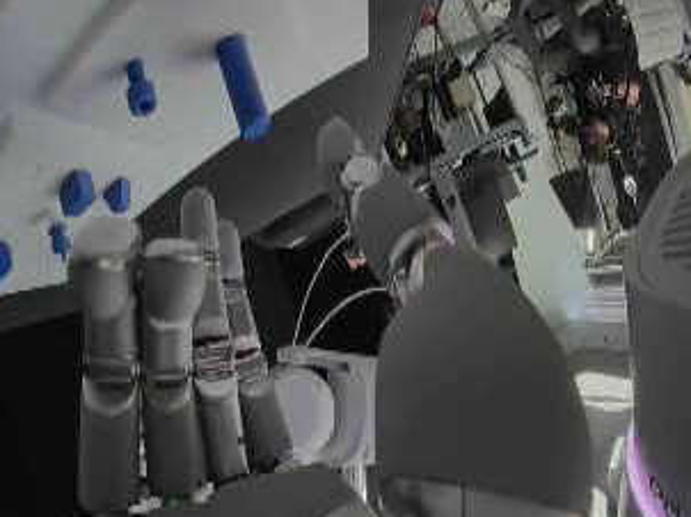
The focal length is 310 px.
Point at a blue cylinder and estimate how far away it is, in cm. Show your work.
Location: (236, 67)
Endpoints: (226, 37), (258, 135)
Apparent size = sqrt((258 - 226)^2 + (135 - 37)^2) = 103 px
Actual size ≈ 4.6 cm
Depth = focal length * actual size / apparent size = 310 * 4.6 / 103 = 13.8 cm
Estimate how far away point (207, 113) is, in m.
0.189
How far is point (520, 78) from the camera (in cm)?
206.7
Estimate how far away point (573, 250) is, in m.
2.360
